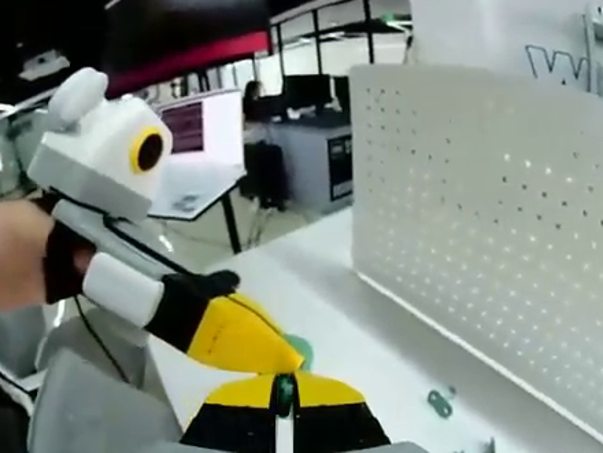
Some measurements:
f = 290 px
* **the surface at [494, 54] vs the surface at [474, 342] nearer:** surface at [474, 342]
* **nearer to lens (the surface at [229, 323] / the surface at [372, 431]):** surface at [372, 431]
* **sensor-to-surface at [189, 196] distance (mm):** 687
